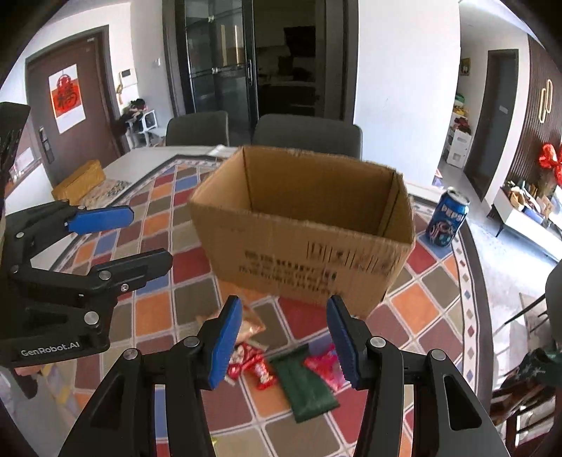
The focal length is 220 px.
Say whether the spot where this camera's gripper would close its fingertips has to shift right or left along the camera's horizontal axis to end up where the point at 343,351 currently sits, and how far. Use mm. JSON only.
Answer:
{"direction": "right", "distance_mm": 25}

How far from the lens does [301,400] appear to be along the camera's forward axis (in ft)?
0.624

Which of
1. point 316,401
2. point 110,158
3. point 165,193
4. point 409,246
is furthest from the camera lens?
point 110,158

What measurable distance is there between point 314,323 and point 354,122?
4.126ft

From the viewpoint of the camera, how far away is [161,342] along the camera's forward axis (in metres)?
0.244

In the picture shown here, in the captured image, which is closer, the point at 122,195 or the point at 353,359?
the point at 353,359

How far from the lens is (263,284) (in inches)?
11.07

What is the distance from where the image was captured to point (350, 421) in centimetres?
17.4

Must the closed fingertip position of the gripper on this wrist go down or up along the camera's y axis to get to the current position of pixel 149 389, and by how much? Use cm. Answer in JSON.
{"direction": "down", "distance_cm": 1.9}

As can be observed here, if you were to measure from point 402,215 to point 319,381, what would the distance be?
20.8cm

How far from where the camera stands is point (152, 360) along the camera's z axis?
65 mm

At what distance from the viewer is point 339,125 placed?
59.2 cm

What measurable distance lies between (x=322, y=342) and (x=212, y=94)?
193.0 centimetres

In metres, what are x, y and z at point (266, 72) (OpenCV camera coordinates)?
(-0.269, -2.636, 2.609)

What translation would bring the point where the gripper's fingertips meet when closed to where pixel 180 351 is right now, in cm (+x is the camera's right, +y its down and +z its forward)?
(-4.1, 0.5, -6.1)

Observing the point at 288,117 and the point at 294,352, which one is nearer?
the point at 294,352

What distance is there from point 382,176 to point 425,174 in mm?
1237

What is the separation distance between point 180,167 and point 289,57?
9.926 ft

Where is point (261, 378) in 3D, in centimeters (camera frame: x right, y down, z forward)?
(-2.6, 15.2, 20.7)

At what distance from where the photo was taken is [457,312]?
0.832 feet

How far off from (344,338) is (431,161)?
144.8cm

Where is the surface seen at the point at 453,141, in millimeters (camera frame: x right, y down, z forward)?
(2522, -1488, 2215)

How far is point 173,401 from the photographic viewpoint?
0.046 metres

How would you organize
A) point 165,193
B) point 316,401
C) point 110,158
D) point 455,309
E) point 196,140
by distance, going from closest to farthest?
point 316,401
point 455,309
point 165,193
point 196,140
point 110,158

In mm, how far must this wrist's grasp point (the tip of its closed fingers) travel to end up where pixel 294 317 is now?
161

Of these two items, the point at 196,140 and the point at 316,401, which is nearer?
the point at 316,401

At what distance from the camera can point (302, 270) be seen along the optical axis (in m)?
0.228
